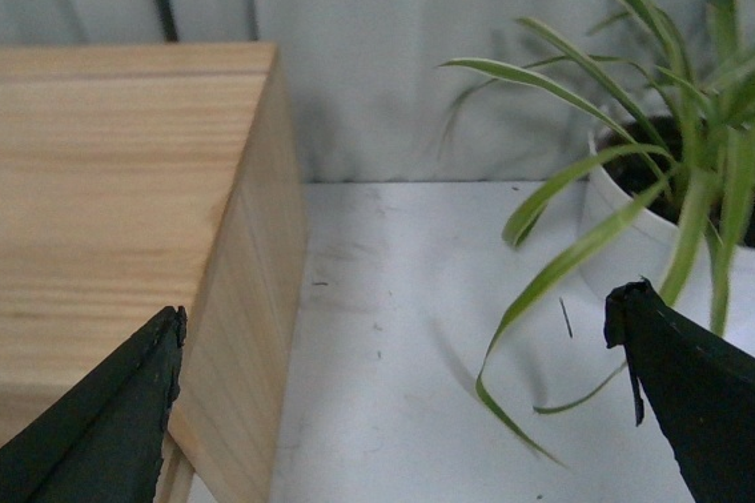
Find the left/right offset of the white pot at <637, 253> relative to the tips of the gripper. In inches, please. A rough figure will do. Reply in plain English.
To line the gripper up with the white pot at <637, 253>, it needs to move 8 inches to the right.

How far in front of the tool tip does the potted plant at <661, 153> sit along the gripper's axis, ignoring sideways offset? In inches, please. A rough figure will do. Reply in plain English.
The approach-axis offset between the TCP and the potted plant at <661, 153> is 10 inches.

I'm aiming for the potted plant at <661, 153>: left or right from here? Reply in plain English.
To bring the tool in line with the potted plant at <661, 153>, nudge it right.

Would the gripper still be short of the white pot at <637, 253> after advancing 4 inches in the direction it points?
yes

